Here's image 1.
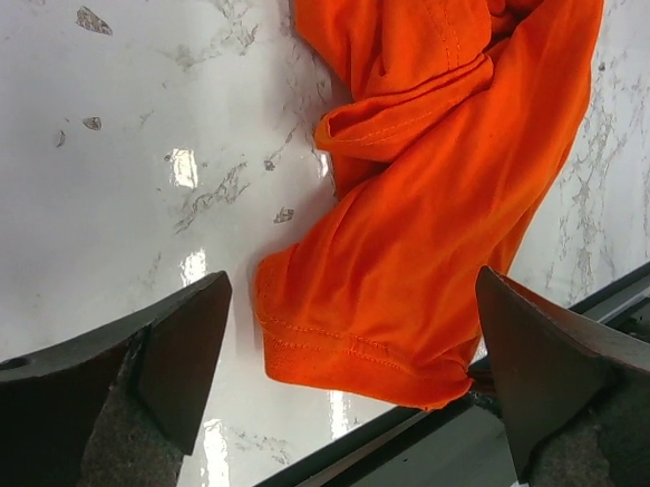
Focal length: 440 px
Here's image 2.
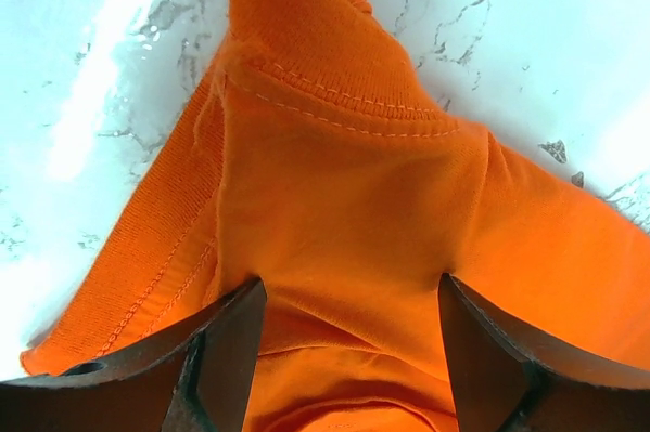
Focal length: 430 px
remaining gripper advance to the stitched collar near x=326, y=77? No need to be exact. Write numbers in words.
Two centimetres
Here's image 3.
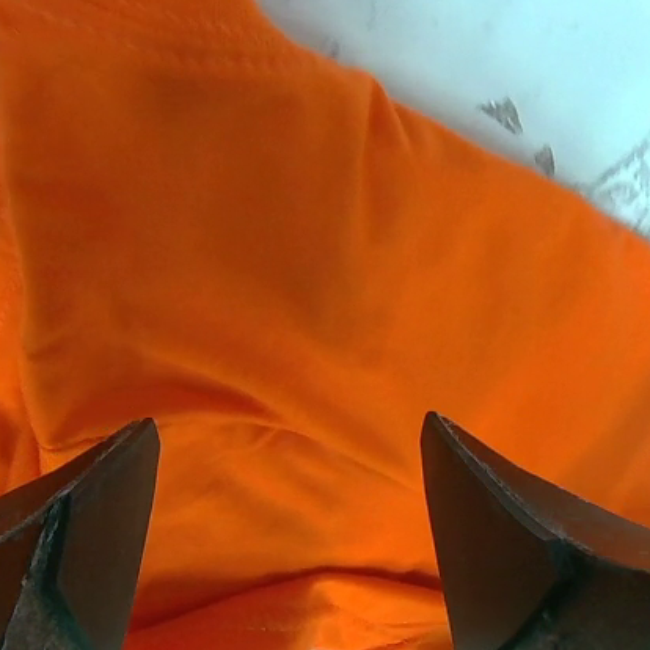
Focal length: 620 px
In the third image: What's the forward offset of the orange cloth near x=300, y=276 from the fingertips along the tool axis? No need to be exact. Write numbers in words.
Three centimetres
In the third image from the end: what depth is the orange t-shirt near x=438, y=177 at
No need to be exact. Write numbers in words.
Twenty-two centimetres
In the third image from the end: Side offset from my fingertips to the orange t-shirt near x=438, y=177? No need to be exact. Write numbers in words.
Right four centimetres
